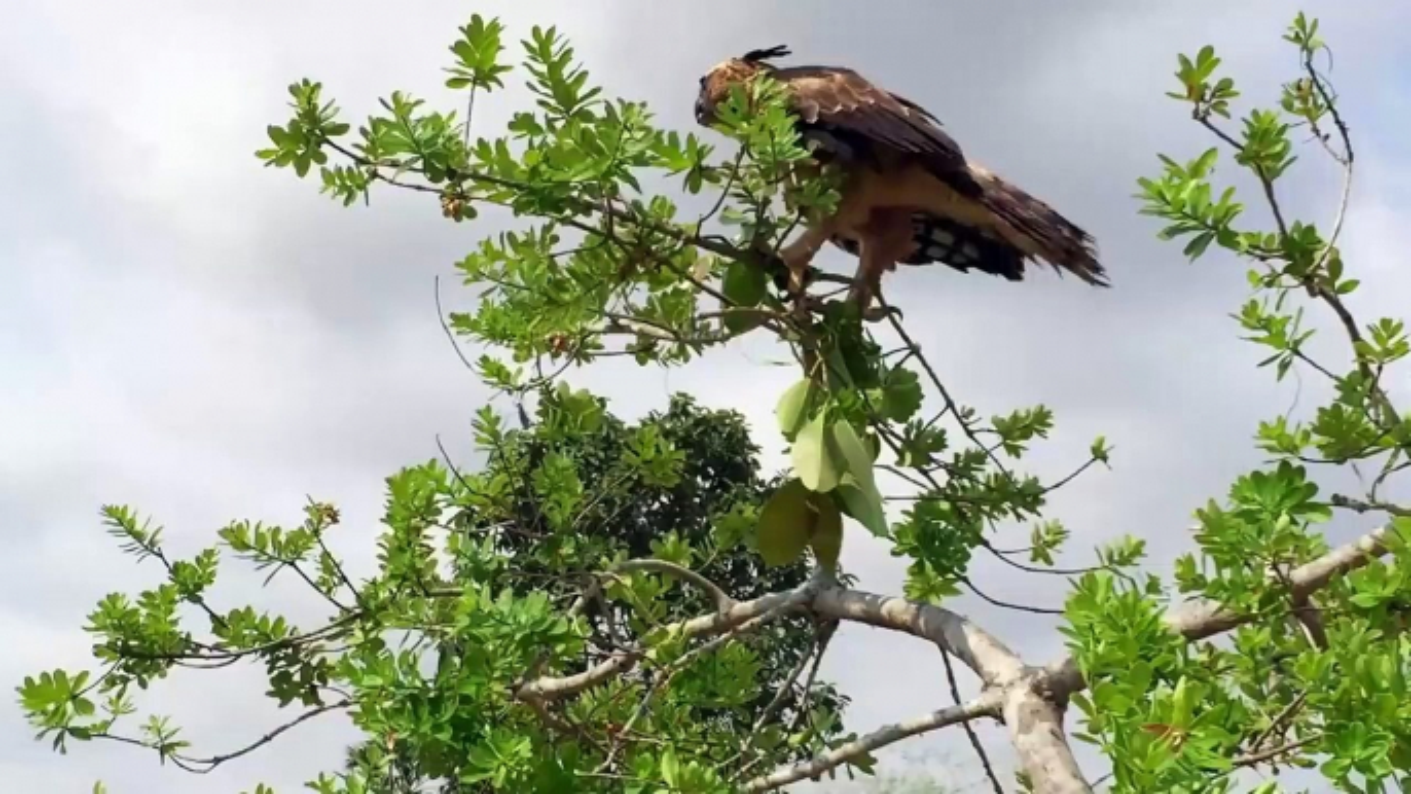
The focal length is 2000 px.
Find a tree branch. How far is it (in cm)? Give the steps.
Location: (1222, 618)
Edges: (1045, 688), (1391, 531)
Span in pixels = √((1391 − 1045)² + (688 − 531)²) = 380 px
True span ≈ 48.0 cm
Depth = focal length × true span ÷ span in pixels = 2000 × 48.0 ÷ 380 = 252.6 cm
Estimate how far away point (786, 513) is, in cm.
291.0
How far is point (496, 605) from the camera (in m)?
2.516
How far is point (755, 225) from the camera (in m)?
2.788
